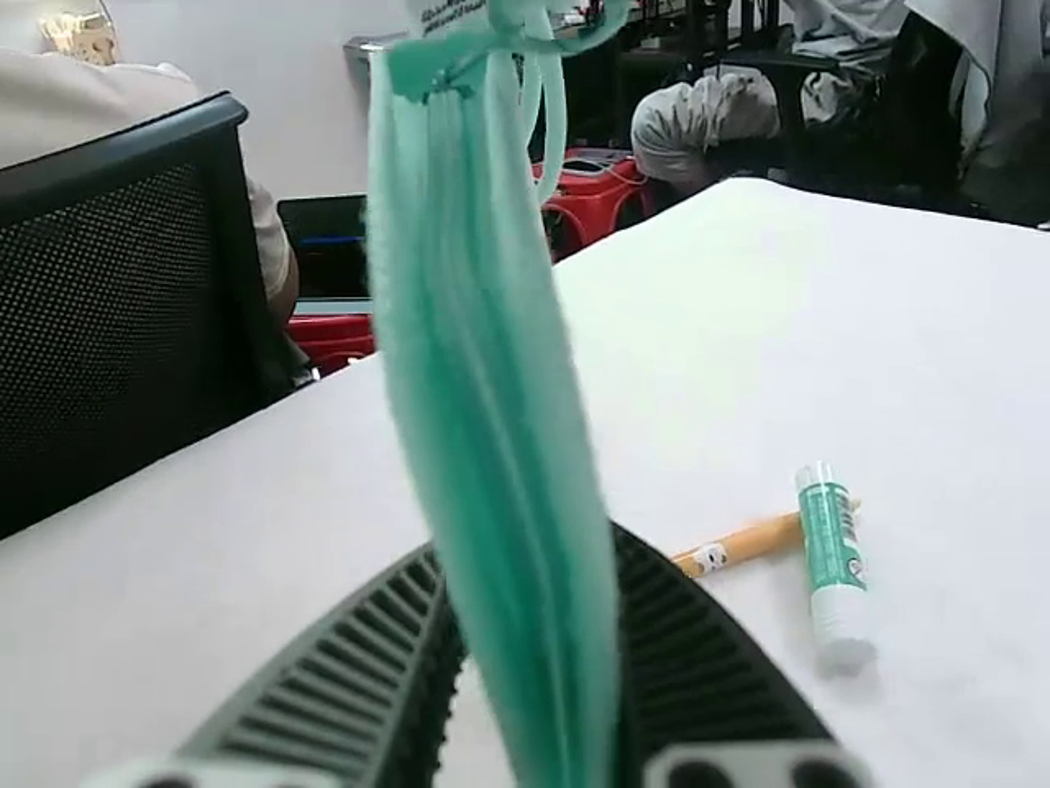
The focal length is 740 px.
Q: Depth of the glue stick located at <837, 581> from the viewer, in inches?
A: 10.7 inches
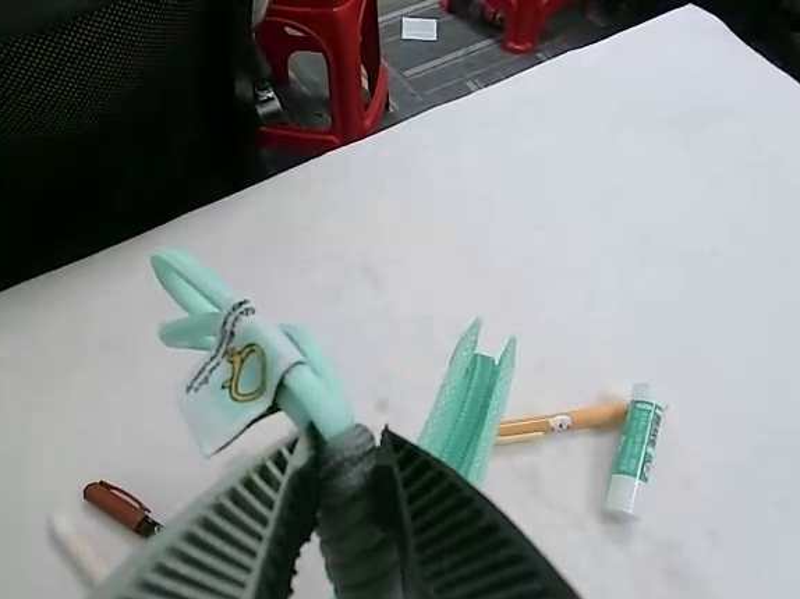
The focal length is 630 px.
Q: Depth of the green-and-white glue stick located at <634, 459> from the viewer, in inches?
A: 14.9 inches
